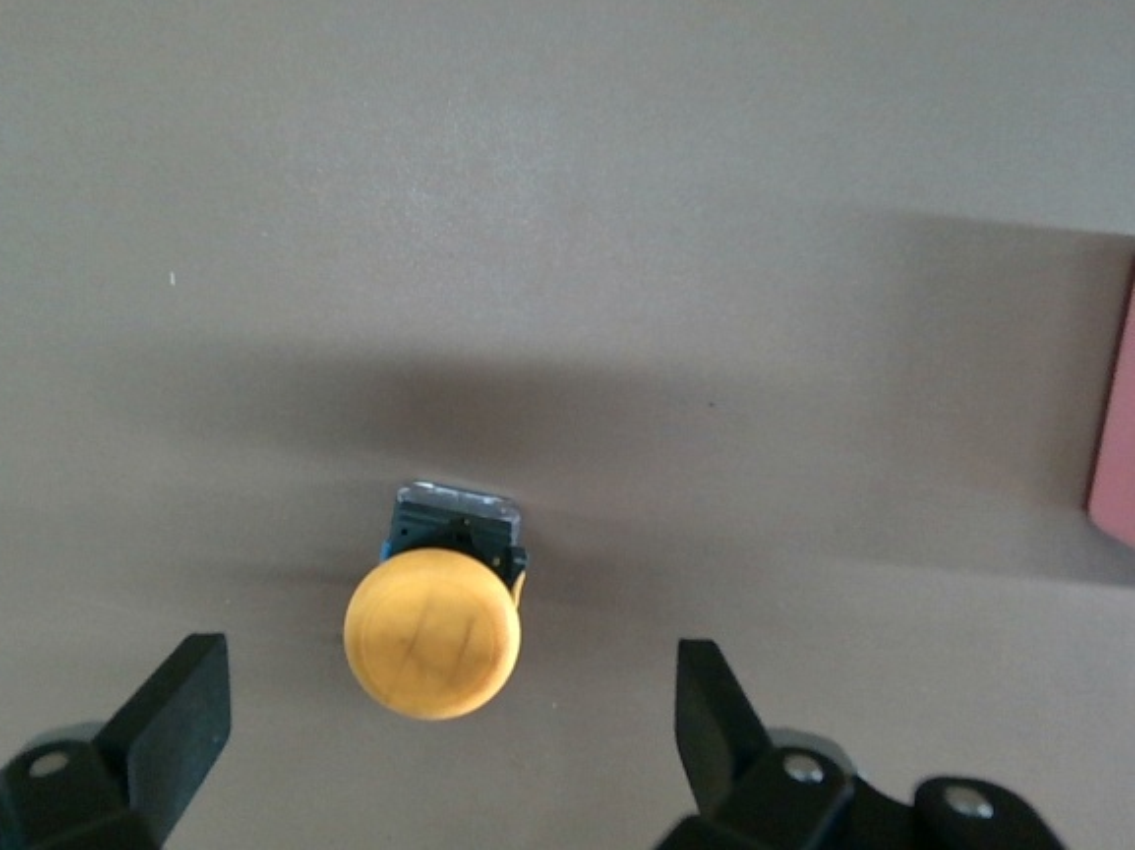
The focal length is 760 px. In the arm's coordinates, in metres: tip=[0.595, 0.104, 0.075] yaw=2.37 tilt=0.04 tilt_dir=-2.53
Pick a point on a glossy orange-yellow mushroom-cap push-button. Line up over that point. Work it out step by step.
Glossy orange-yellow mushroom-cap push-button: at (435, 636)
Where the gripper would land: (460, 657)
Error right in the picture ≈ -0.005 m
Error up in the picture ≈ 0.005 m
Picture right, in the arm's axes = (cos(yaw), sin(yaw)) = (cos(2.37), sin(2.37)) = (-0.717, 0.697)
Picture up, in the arm's axes = (-sin(yaw), cos(yaw)) = (-0.697, -0.717)
Move = error right × picture right + error up × picture up = -0.005 × (-0.717, 0.697) + 0.005 × (-0.697, -0.717) = (0.000, -0.007) m
Goal = tip + move = (0.595, 0.104) + (0.000, -0.007) = (0.595, 0.097) m
Length of the move = √(0.000² + (-0.007)²) = 0.007 m
Lined up before moving (within 0.02 m)? 0.007 < 0.02, so yes
